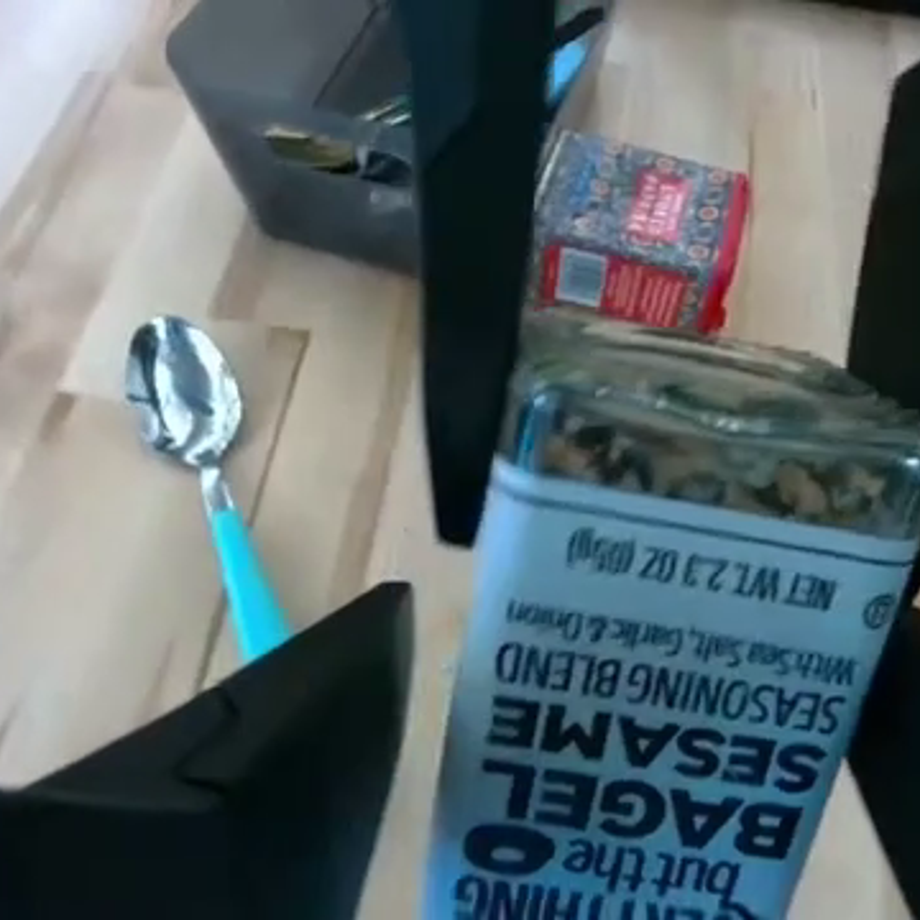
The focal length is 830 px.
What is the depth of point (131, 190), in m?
0.363
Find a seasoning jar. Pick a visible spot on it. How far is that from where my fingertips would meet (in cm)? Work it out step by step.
Where the fingertips would meet: pixel (618, 612), depth ≈ 11.0 cm
Seasoning jar: pixel (675, 652), depth ≈ 7.7 cm
Forward = object depth - fingertip depth = 7.7 - 11.0 = -3.3 cm
Right of the fingertips ≈ 0.2 cm
Down from the fingertips ≈ -0.2 cm
Distance = √(forward² + right² + down²) = √((-3.3)² + 0.2² + (-0.2)²) = 3.3 cm
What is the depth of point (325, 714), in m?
0.075
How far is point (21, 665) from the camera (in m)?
0.263
